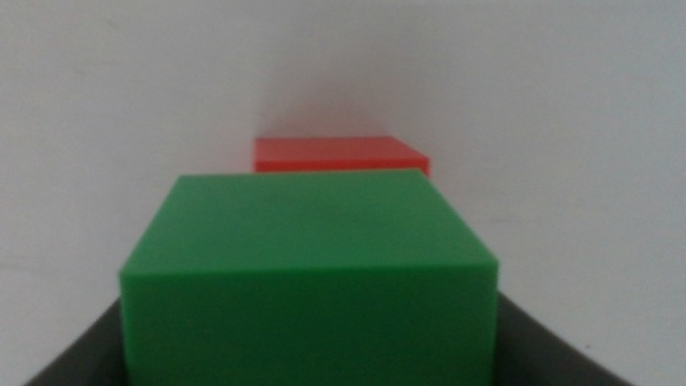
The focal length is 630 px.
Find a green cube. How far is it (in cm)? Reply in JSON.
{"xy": [308, 278], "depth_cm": 9.7}
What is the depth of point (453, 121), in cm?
22.9
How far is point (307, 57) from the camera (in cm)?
22.0
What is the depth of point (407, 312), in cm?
9.9
